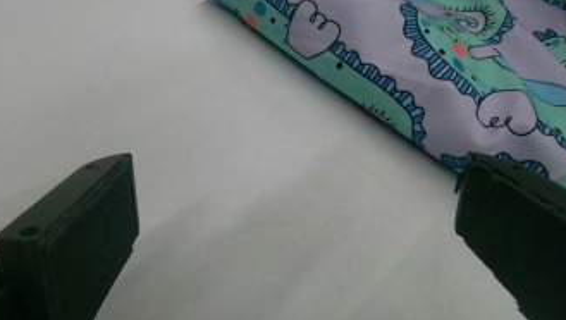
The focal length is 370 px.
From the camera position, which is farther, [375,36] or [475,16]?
[475,16]

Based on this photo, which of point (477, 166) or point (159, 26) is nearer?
point (477, 166)

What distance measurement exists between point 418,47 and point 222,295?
4.84 inches

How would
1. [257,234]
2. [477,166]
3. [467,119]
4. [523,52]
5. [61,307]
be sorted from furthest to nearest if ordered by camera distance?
[523,52], [467,119], [257,234], [477,166], [61,307]

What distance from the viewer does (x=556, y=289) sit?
0.233ft

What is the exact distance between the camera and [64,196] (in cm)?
6.7

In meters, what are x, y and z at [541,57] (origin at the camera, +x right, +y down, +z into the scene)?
(0.131, -0.052, 0.196)

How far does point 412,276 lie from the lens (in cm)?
13.2

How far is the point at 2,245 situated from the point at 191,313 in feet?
0.21

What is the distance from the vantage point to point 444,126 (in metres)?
0.15

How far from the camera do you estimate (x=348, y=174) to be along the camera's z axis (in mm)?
149

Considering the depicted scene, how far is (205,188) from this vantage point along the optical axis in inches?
5.15

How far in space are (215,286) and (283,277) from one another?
2.1 centimetres

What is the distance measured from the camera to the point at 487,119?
148 millimetres

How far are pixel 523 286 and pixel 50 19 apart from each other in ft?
0.62

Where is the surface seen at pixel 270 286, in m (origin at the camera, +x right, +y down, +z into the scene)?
(-0.004, 0.040, 0.118)

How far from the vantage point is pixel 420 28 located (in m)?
0.16

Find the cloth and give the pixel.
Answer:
(442, 62)
